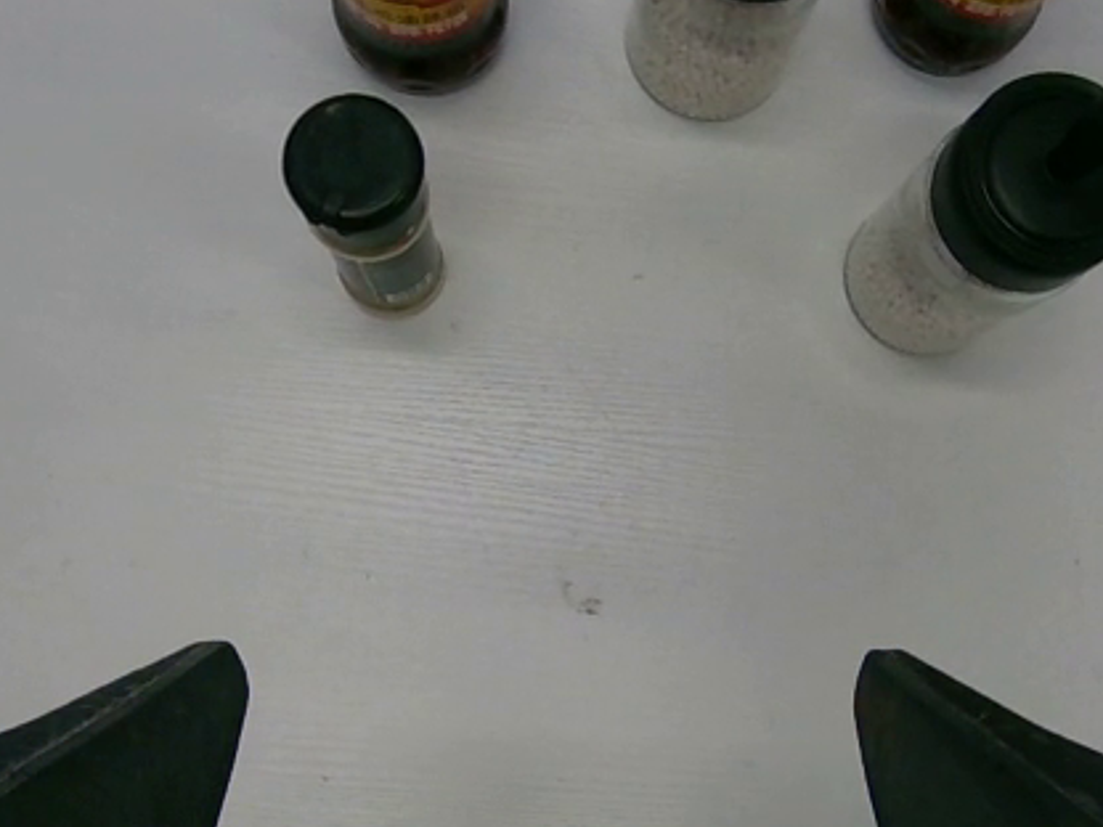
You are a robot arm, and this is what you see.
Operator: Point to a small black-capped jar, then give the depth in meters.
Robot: (x=364, y=208), 0.292 metres
